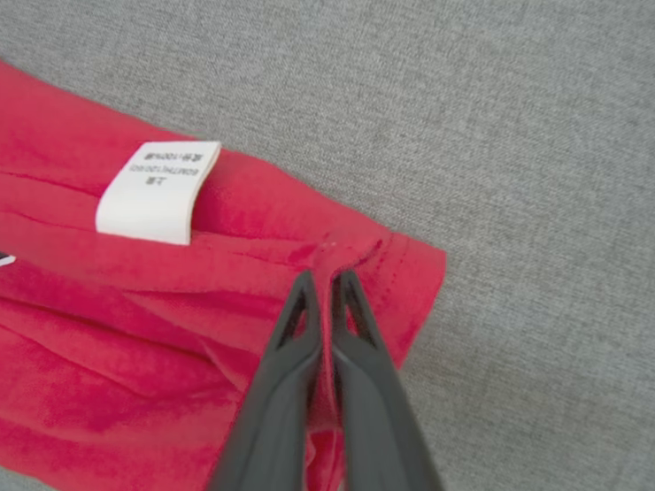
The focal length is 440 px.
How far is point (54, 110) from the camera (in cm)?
14.9
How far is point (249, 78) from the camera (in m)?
0.146
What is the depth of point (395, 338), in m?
0.125
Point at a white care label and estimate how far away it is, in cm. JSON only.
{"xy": [157, 190], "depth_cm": 12.1}
